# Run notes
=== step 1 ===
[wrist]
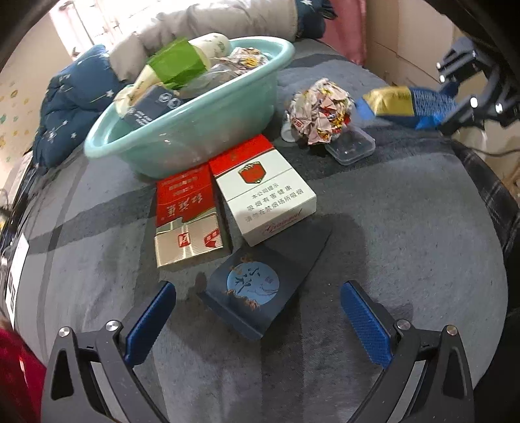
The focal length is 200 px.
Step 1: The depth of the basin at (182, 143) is 14.5 centimetres.
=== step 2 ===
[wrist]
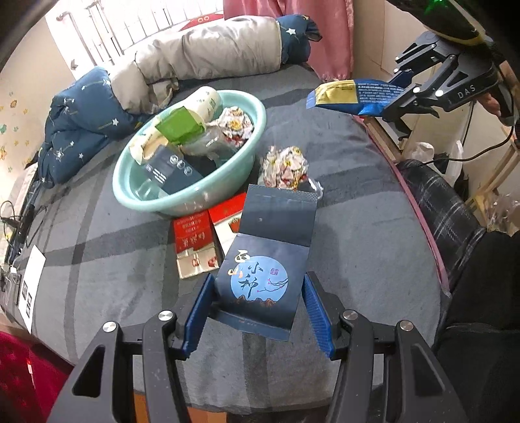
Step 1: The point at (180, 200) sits 16.5 centimetres from the camera.
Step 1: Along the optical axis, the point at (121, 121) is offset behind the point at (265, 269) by 7.0 centimetres.
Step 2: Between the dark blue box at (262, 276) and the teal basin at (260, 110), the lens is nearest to the dark blue box.
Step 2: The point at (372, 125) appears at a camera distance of 109.9 centimetres.
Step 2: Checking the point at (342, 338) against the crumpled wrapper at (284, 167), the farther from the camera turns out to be the crumpled wrapper at (284, 167).
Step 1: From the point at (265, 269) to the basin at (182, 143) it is 11.8 centimetres.
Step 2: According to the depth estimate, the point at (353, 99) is 15.2 centimetres from the camera.
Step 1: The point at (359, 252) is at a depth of 12.8 centimetres.
